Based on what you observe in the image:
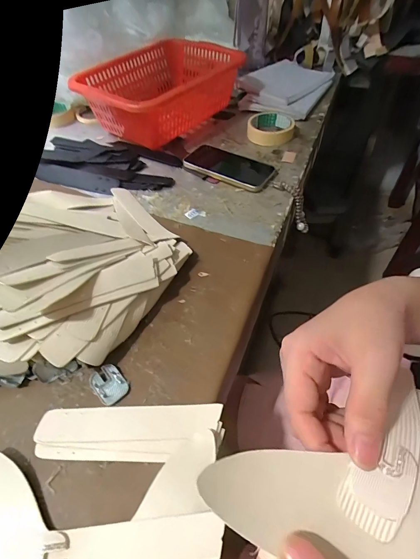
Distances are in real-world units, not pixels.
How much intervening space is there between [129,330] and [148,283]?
2.26 inches

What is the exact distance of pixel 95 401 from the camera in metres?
0.330

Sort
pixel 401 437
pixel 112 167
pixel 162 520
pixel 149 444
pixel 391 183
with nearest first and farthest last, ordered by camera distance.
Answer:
pixel 401 437, pixel 162 520, pixel 149 444, pixel 112 167, pixel 391 183

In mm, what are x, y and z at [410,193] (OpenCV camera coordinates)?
(913, -393, 1461)

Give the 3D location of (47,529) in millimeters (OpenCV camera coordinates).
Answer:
(-133, 204, 262)

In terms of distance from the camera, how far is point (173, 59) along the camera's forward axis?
2.513 ft

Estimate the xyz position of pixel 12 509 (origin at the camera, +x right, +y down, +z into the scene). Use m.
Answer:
(-0.165, 0.193, 0.269)

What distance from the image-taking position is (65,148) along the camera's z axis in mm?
645

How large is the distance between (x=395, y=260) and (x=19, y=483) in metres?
1.335

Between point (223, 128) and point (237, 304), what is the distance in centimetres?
44.8

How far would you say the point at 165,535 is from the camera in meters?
0.260

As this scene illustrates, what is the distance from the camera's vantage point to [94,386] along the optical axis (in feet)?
1.104

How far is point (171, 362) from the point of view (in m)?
0.354

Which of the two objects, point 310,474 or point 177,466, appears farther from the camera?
point 177,466

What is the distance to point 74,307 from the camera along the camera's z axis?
33.3 cm

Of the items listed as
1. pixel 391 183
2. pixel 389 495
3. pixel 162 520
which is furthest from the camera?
pixel 391 183

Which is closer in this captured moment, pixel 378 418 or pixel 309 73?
pixel 378 418

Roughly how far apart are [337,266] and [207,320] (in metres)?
1.139

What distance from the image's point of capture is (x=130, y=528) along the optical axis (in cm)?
26.4

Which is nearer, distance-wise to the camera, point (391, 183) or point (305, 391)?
point (305, 391)

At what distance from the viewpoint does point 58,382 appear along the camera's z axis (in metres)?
0.346

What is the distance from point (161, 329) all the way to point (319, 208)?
1.219 m

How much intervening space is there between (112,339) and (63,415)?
85mm
